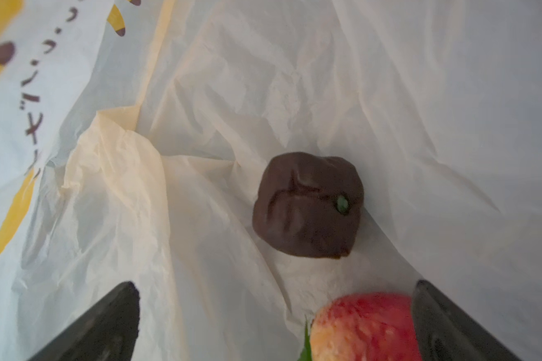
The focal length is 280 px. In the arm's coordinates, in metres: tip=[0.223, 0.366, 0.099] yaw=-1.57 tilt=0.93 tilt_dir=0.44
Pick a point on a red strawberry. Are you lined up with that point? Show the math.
Red strawberry: pixel (365, 351)
Spot straight below the gripper: (347, 287)
Error right in the image ~ 0.018 m
Error up in the image ~ -0.019 m
Image right, in the arm's axes = (cos(yaw), sin(yaw)) = (cos(-1.57), sin(-1.57)) = (0.001, -1.000)
Image up, in the arm's axes = (-sin(yaw), cos(yaw)) = (1.000, 0.001)
Move = error right * image right + error up * image up = 0.018 * (0.001, -1.000) + (-0.019) * (1.000, 0.001) = (-0.019, -0.018) m
New position = tip + move = (0.223, 0.366) + (-0.019, -0.018) = (0.204, 0.348) m
Length of the move = sqrt((-0.019)**2 + (-0.018)**2) = 0.026 m
Lined up (within 0.02 m)? 0.026 >= 0.02, so no
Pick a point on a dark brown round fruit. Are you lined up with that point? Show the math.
Dark brown round fruit: pixel (308, 205)
Spot straight below the gripper: (347, 287)
Error right in the image ~ -0.003 m
Error up in the image ~ 0.039 m
Image right, in the arm's axes = (cos(yaw), sin(yaw)) = (cos(-1.57), sin(-1.57)) = (0.001, -1.000)
Image up, in the arm's axes = (-sin(yaw), cos(yaw)) = (1.000, 0.001)
Move = error right * image right + error up * image up = -0.003 * (0.001, -1.000) + 0.039 * (1.000, 0.001) = (0.039, 0.003) m
New position = tip + move = (0.223, 0.366) + (0.039, 0.003) = (0.262, 0.369) m
Length of the move = sqrt(0.039**2 + 0.003**2) = 0.039 m
Lined up (within 0.02 m)? 0.039 >= 0.02, so no
